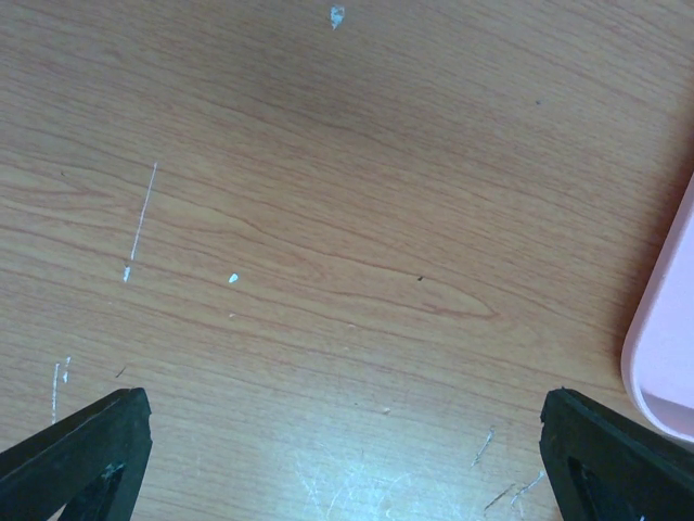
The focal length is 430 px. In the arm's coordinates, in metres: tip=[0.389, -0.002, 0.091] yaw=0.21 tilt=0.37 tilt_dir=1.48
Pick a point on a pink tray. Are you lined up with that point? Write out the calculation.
Pink tray: at (658, 344)
Where the gripper would land: (324, 332)
Offset right in the image ≈ 0.146 m
Offset up in the image ≈ -0.010 m
Image right, in the arm's axes = (cos(yaw), sin(yaw)) = (cos(0.21), sin(0.21)) = (0.978, 0.208)
Image up, in the arm's axes = (-sin(yaw), cos(yaw)) = (-0.208, 0.978)
Move = offset right * image right + offset up * image up = 0.146 * (0.978, 0.208) + (-0.010) * (-0.208, 0.978) = (0.145, 0.021) m
Goal = tip + move = (0.389, -0.002) + (0.145, 0.021) = (0.534, 0.019) m
Distance to move = sqrt(0.145^2 + 0.021^2) = 0.147 m
Lined up (within 0.02 m)? 0.147 >= 0.02, so no
